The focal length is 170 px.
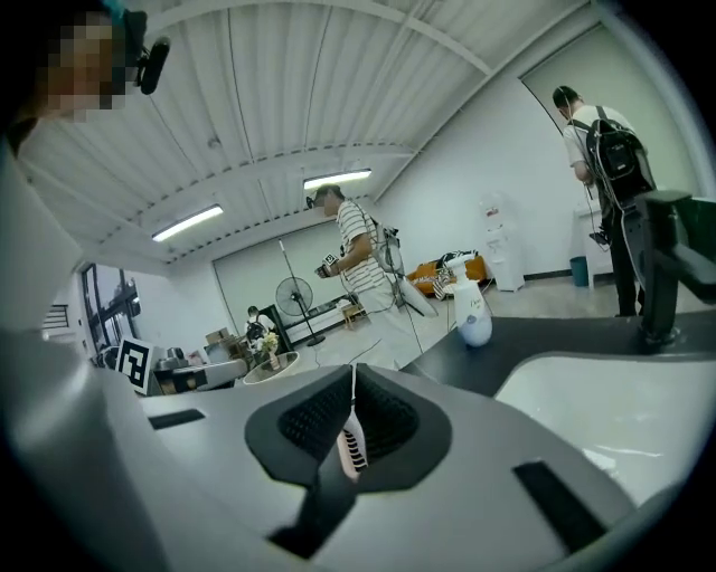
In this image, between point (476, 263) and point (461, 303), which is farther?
point (476, 263)

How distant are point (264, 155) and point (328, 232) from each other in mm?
2584

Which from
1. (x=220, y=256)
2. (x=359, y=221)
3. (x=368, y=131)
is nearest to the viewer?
(x=359, y=221)

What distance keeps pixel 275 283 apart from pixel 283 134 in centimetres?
306.5

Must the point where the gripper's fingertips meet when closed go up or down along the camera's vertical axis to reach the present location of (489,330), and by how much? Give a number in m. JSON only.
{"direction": "down", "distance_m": 0.039}

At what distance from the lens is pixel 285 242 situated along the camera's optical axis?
12.994ft

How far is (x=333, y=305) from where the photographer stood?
3.98 meters

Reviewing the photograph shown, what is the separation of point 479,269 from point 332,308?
3078 millimetres

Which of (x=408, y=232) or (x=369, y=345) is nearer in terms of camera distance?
(x=369, y=345)

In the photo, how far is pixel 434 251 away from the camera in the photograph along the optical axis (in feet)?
11.41

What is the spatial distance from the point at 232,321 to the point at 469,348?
449.6cm

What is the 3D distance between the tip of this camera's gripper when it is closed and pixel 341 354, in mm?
2430

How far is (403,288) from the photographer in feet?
3.72

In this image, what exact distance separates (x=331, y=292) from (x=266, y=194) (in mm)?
2604

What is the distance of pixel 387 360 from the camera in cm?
176.1

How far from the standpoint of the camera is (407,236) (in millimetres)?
4046

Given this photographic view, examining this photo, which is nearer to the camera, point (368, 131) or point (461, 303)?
point (461, 303)

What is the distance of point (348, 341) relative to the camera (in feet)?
8.93

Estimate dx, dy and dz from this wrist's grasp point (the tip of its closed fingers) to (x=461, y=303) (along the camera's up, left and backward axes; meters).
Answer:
(0.015, -0.200, -0.176)

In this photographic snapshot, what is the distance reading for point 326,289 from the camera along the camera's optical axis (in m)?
4.15

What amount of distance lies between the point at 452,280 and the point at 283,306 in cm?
312.8

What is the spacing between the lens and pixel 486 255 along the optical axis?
2453mm

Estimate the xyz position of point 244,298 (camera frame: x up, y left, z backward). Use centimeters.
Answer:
(-38.1, 267.8, -353.2)

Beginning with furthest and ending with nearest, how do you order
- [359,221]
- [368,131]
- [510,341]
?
1. [368,131]
2. [359,221]
3. [510,341]

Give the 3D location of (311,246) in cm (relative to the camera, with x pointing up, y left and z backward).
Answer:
(93.1, 117.6, -414.5)

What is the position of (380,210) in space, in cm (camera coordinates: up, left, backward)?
(207.2, -66.2, -456.9)

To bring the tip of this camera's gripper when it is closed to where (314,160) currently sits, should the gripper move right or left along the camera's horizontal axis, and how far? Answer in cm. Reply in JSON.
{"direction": "left", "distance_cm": 61.9}
